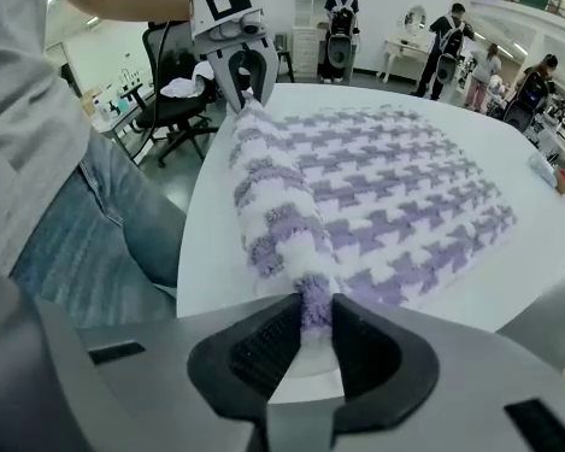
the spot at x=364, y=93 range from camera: 14.8in.
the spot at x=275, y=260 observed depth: 5.0in.
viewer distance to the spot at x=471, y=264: 5.9in.
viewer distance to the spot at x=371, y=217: 7.6in.
